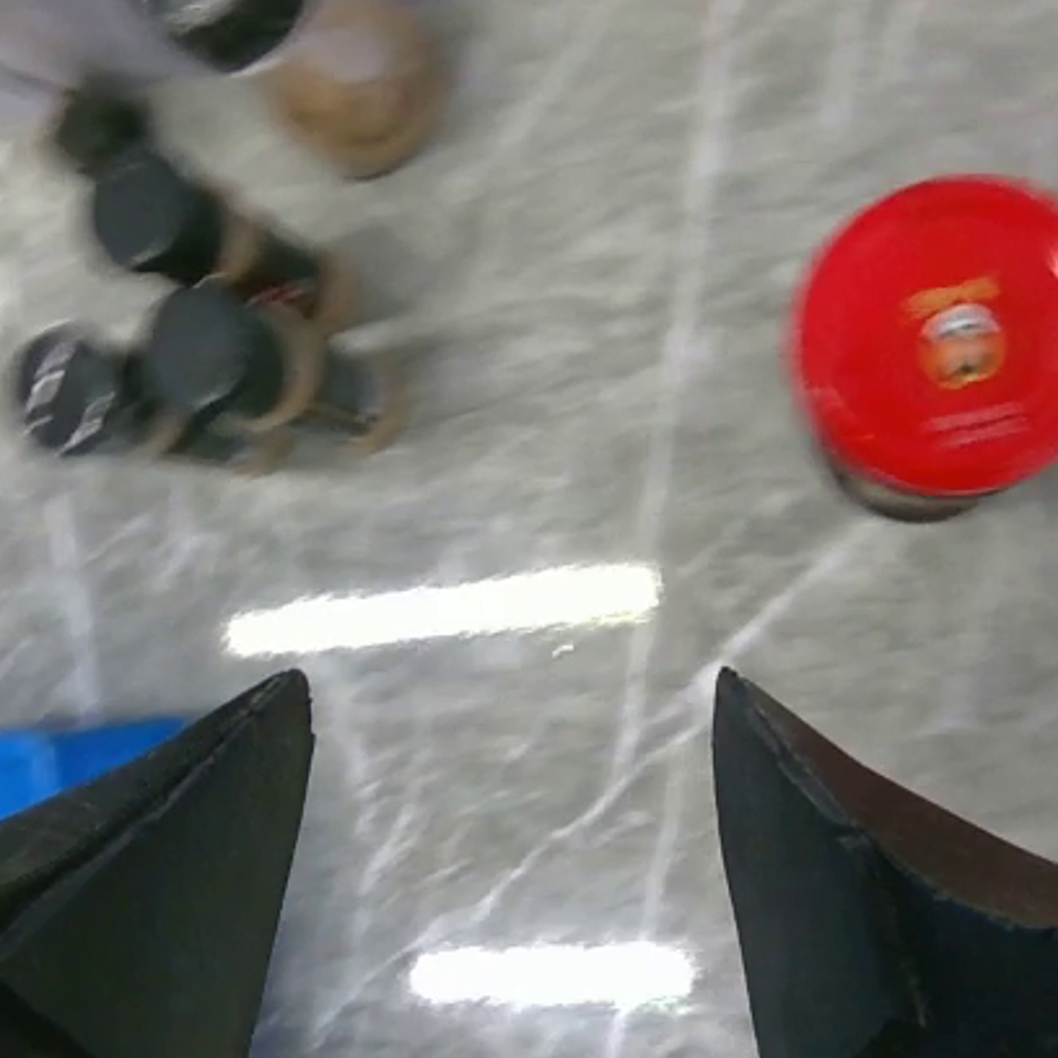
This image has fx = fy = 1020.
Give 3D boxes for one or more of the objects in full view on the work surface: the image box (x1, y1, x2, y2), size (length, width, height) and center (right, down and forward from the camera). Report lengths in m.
1. small bottle with black cap: [140, 280, 407, 451], [0.039, 0.038, 0.106], [-0.078, -0.048, 0.350] m

